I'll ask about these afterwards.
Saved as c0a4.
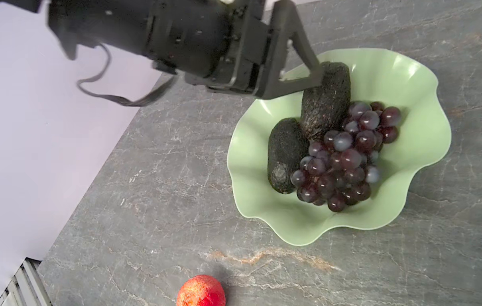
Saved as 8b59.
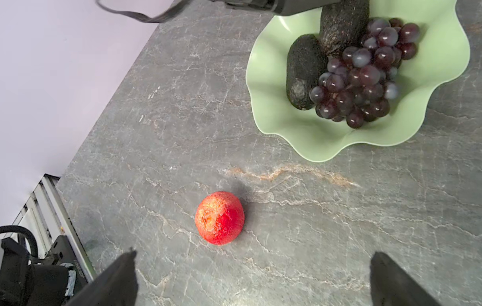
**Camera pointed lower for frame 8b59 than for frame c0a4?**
yes

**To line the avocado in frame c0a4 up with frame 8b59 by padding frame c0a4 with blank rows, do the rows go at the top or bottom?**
bottom

